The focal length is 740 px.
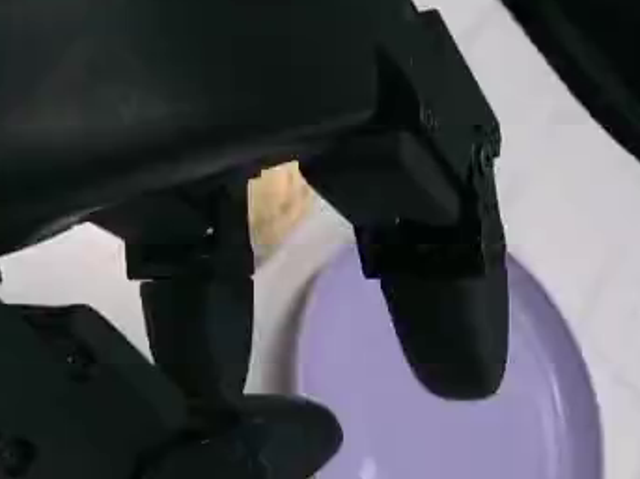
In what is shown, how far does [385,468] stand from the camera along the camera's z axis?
323 mm

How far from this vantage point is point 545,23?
0.86 m

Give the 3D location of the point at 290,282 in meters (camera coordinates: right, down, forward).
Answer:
(-0.013, 0.020, 0.339)

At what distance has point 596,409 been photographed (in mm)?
381

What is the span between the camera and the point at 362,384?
0.33 m

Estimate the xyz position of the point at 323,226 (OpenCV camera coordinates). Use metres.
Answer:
(0.002, -0.006, 0.363)

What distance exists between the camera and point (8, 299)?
267mm

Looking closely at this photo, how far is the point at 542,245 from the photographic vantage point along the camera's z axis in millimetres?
458

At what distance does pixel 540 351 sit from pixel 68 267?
24.9cm

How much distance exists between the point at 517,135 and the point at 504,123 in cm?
1.3

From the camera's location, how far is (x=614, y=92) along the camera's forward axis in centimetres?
84.3

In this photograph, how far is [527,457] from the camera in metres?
0.37

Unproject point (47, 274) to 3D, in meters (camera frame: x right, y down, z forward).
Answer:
(-0.100, 0.014, 0.281)

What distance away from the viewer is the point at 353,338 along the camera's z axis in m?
0.34
